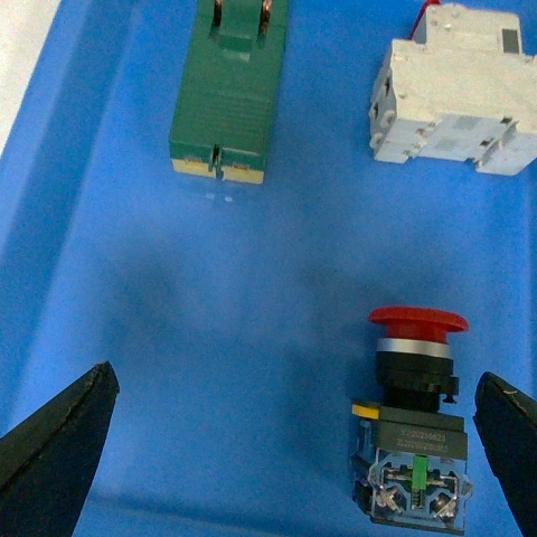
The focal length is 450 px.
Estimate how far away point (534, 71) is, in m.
0.196
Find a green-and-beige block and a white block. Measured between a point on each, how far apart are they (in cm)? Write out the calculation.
Green-and-beige block: pixel (227, 91), depth ≈ 19.9 cm
White block: pixel (467, 106), depth ≈ 18.9 cm
Difference in the image plane ≈ 10.3 cm
Depth difference = 19.9 - 18.9 = 1.0 cm
Distance = sqrt(difference in the image plane^2 + depth difference^2) = sqrt(10.3^2 + 1.0^2) = 10.3 cm
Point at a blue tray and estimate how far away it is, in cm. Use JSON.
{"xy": [227, 314], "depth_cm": 19.8}
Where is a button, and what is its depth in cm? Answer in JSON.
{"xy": [411, 425], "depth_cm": 15.5}
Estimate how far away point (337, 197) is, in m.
0.215
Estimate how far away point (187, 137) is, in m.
0.192
